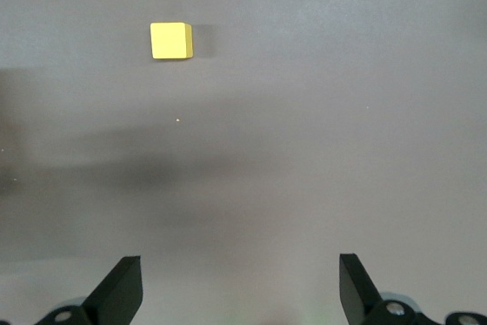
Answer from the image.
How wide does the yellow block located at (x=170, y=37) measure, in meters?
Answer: About 0.056m, judging by the image.
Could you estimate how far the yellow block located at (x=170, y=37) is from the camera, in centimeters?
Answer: Looks like 47.6cm.
